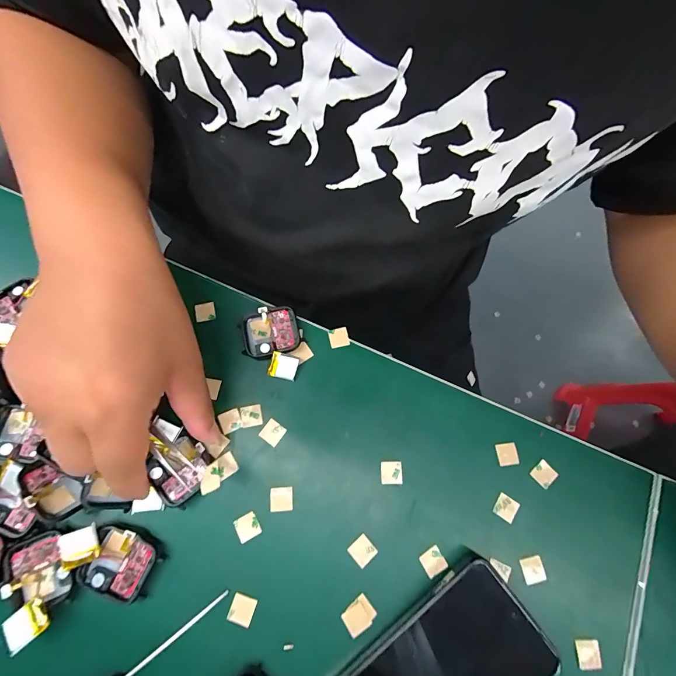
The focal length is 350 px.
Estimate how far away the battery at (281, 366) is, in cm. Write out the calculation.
Edge pixels: (270, 362), (297, 371)
Actual span ≈ 2.2 cm
Span in the image = sqrt((297 - 270)^2 + (371 - 362)^2) = 28 px
Depth = focal length * actual span / span in the image = 350 * 2.2 / 28 = 27.5 cm
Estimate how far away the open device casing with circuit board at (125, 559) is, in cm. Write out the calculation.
Edge pixels: (138, 531), (106, 596)
Actual span ≈ 4.7 cm
Span in the image = sqrt((138 - 106)^2 + (596 - 531)^2) = 72 px
Depth = focal length * actual span / span in the image = 350 * 4.7 / 72 = 22.8 cm
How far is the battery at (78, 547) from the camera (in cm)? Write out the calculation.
Edge pixels: (59, 555), (99, 540)
Actual span ≈ 2.7 cm
Span in the image = sqrt((99 - 59)^2 + (555 - 540)^2) = 43 px
Depth = focal length * actual span / span in the image = 350 * 2.7 / 43 = 22.0 cm
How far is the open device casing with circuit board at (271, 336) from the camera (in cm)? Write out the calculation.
Edge pixels: (243, 333), (300, 333)
Actual span ≈ 4.6 cm
Span in the image = 300 - 243 = 57 px
Depth = focal length * actual span / span in the image = 350 * 4.6 / 57 = 28.2 cm
